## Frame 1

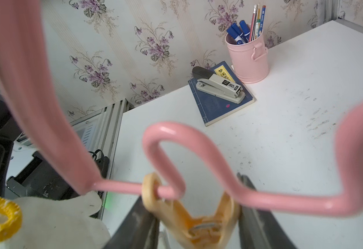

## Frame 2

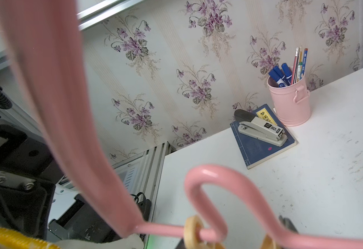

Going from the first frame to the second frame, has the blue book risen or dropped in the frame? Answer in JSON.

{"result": "dropped"}

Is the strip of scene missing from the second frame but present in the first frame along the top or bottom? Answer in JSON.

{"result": "bottom"}

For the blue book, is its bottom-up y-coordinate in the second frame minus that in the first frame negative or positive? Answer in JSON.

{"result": "negative"}

